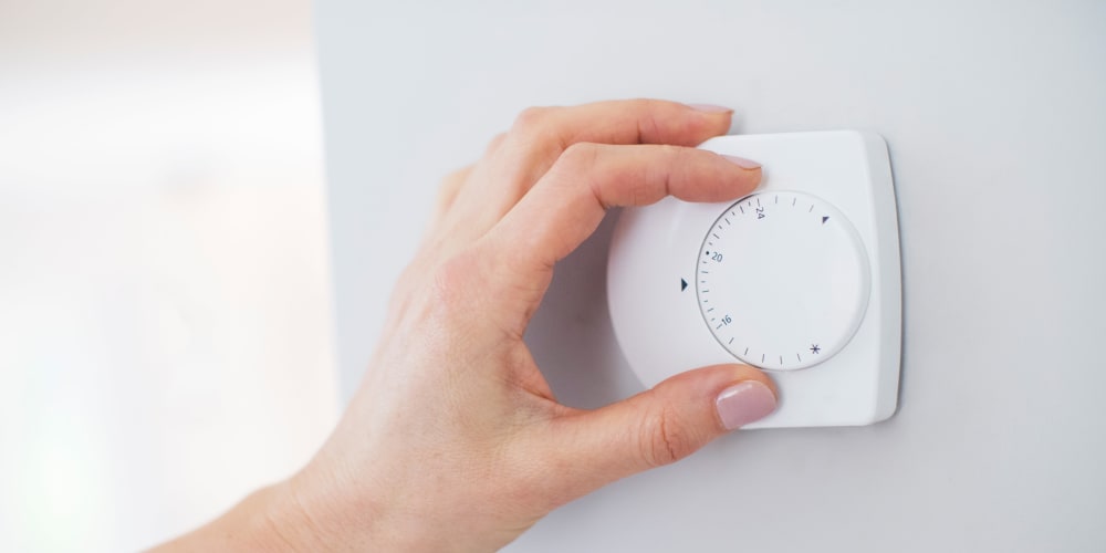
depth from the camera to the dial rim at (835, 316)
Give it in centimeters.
roughly 34.4 centimeters

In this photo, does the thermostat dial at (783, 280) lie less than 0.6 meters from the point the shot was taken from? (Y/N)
Y

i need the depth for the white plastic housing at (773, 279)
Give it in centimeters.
roughly 35.2 centimeters

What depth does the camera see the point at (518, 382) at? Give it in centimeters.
roughly 36.8 centimeters

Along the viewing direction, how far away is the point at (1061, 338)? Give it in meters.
roughly 0.337 meters

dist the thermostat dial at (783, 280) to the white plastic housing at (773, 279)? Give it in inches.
roughly 0.1 inches

